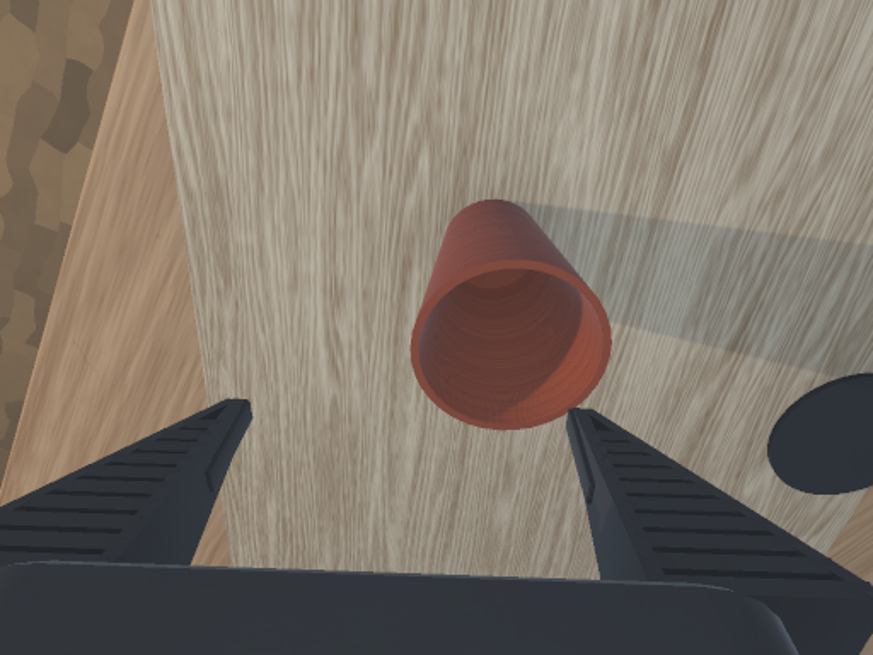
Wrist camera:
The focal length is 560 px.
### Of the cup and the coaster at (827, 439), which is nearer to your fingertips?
cup

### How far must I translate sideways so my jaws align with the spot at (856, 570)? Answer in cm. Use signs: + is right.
30.2

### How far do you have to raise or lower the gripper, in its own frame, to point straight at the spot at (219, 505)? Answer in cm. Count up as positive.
-20.6

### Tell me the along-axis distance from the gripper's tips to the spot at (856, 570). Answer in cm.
16.9

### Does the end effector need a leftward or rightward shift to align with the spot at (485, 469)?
right

